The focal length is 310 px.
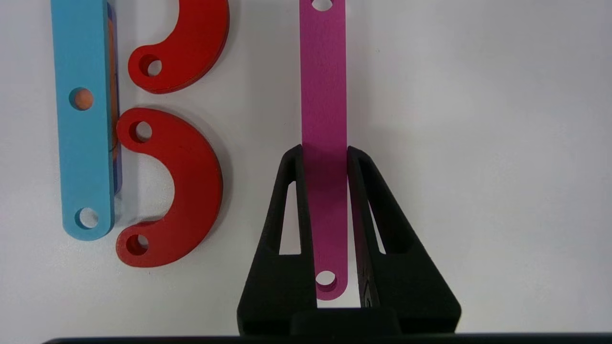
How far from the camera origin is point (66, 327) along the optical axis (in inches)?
5.66

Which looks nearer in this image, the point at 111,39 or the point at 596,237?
the point at 111,39

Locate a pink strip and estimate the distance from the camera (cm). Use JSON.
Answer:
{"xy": [324, 86], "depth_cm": 12.0}

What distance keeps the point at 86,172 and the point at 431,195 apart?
6.20 inches

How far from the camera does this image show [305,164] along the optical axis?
0.123 meters

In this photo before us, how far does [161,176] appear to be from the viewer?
0.465 ft

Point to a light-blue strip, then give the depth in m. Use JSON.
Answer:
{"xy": [83, 119], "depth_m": 0.127}

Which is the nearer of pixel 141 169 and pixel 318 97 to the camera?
pixel 318 97

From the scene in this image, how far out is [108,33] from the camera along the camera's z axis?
130 mm

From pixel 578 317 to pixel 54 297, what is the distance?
264 mm

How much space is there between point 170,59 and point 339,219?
100 millimetres

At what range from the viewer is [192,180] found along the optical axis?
0.137 metres

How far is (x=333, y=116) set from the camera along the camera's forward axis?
0.121 m

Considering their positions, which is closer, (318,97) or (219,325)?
(318,97)

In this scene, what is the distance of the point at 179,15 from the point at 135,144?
59mm

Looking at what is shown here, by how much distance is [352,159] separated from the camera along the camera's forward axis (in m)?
0.116

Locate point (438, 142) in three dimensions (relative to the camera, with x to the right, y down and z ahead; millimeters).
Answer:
(67, -14, 151)

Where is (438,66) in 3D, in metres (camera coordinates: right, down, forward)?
(0.066, -0.050, 0.149)

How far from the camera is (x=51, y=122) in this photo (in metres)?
0.138
